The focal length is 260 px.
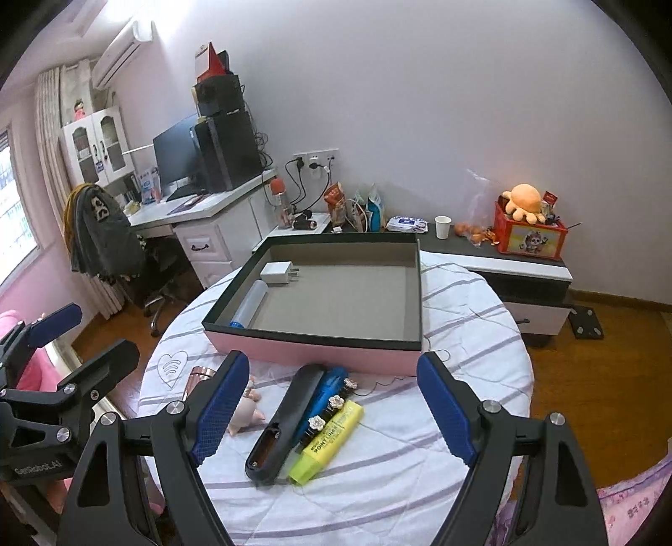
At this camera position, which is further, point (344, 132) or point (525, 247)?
point (344, 132)

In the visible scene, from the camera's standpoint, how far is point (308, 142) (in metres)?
1.153

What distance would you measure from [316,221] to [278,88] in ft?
2.462

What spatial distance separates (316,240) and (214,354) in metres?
0.262

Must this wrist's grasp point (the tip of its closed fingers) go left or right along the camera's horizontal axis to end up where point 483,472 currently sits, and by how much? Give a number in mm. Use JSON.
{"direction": "right", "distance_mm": 38}

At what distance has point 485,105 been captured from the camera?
2.444 ft

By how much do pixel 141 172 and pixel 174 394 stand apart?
7.414ft

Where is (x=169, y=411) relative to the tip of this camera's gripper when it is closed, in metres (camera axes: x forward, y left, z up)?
(-0.063, 0.055, -0.005)

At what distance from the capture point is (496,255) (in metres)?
0.925

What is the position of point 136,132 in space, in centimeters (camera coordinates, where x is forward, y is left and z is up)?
(137.7, 159.6, 126.9)

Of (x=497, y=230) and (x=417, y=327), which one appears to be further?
(x=497, y=230)

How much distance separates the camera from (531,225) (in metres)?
0.797

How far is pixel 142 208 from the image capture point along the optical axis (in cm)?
153.4

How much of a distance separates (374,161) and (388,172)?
8.7cm

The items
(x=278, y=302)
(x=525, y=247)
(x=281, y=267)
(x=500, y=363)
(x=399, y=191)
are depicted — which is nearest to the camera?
(x=500, y=363)

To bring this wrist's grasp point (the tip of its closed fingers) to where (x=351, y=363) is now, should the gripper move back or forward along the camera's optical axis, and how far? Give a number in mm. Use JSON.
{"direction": "forward", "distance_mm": 154}

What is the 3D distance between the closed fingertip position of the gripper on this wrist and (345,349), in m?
0.143

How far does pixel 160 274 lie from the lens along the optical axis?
1.322 m

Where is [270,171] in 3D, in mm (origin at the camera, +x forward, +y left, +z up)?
(1259, 324, 619)

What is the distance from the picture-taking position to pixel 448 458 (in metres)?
0.188

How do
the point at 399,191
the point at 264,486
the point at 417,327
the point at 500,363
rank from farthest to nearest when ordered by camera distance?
the point at 399,191 > the point at 417,327 > the point at 500,363 > the point at 264,486

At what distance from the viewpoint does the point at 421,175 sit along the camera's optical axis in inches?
42.05

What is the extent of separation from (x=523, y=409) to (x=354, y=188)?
1.211 meters

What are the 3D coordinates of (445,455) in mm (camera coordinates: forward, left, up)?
(191, -109, -159)

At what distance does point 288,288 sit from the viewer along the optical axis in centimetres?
43.7

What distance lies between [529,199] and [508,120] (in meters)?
0.368

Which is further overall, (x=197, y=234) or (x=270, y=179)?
(x=270, y=179)
